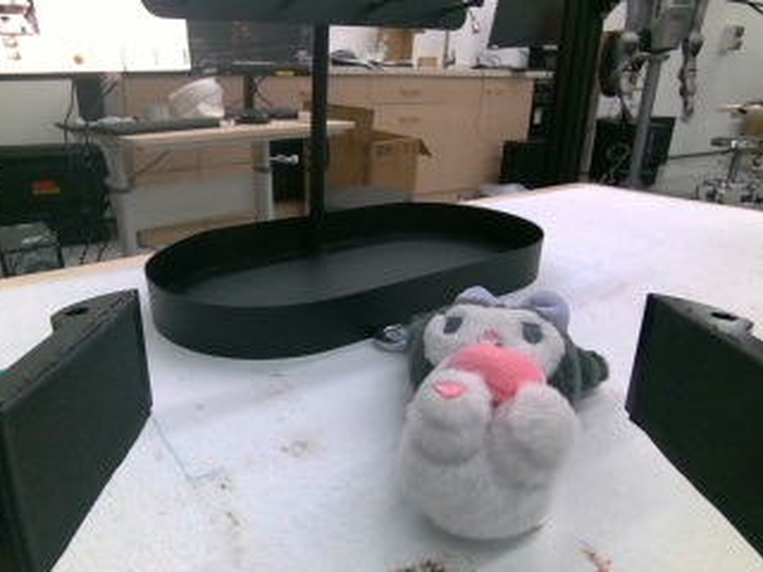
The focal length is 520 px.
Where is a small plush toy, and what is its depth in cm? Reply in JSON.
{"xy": [492, 423], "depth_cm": 14.4}
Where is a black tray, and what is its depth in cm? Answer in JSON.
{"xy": [277, 289], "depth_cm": 34.8}
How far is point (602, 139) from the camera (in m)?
3.633
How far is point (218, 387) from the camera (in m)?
0.240
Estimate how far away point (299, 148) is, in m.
2.604
